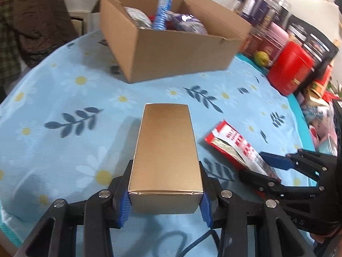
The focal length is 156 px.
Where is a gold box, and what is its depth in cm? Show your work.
Location: (166, 152)
Opposite edges: (133, 159), (198, 159)
Size in pixels = 198 − 133 = 65 px
Physical size ≈ 4.3 cm
Distance = focal length × physical size / size in pixels = 156 × 4.3 / 65 = 10.3 cm
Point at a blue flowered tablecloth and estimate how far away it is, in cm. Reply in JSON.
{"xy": [63, 109], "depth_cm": 15.7}
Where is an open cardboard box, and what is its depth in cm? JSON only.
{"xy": [175, 50], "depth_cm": 19.7}
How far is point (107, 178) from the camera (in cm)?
13.3
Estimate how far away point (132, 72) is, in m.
0.200
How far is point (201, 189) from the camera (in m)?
0.084
